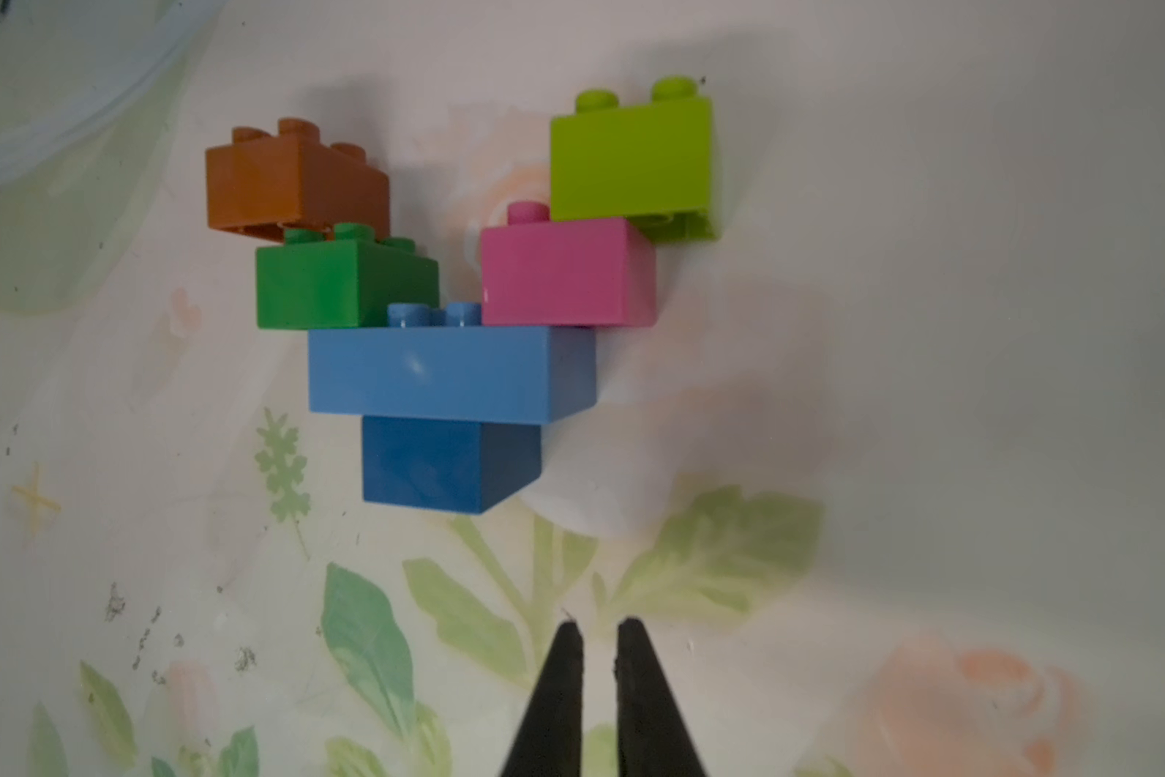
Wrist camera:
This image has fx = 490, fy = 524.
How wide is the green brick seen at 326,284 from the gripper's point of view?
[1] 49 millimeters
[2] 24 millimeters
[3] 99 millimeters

[2] 24 millimeters

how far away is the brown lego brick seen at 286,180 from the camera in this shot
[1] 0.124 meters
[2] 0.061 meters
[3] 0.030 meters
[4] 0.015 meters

[1] 0.124 meters

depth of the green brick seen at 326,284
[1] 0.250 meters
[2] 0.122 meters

[2] 0.122 meters

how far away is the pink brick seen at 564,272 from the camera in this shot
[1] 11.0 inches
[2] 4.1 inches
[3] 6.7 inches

[2] 4.1 inches

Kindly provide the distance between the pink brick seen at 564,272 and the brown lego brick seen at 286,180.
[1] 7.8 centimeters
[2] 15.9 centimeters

[1] 7.8 centimeters

